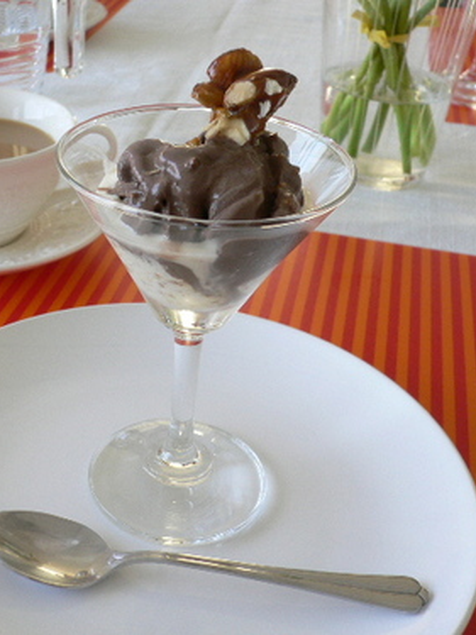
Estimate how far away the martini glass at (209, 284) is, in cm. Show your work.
Edge pixels: (200, 106), (200, 545)
True span ≈ 15.1 cm
Span in the image = 545 − 106 = 439 px
Focal length ≈ 860 px
Depth = focal length × true span / span in the image = 860 × 15.1 / 439 = 29.6 cm
